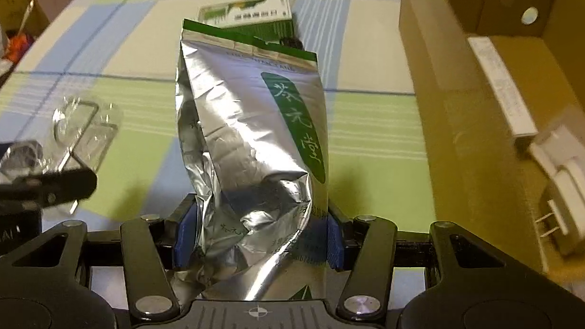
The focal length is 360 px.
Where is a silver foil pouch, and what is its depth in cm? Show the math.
Pixel: (251, 113)
Edges: (183, 161), (326, 158)
Span in the image = √((326 − 183)² + (161 − 158)²) = 143 px
Actual span ≈ 5.2 cm
Depth = focal length × actual span ÷ span in the image = 360 × 5.2 ÷ 143 = 13.1 cm
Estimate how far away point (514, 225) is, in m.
0.111
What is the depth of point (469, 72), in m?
0.165
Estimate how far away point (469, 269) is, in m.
0.062
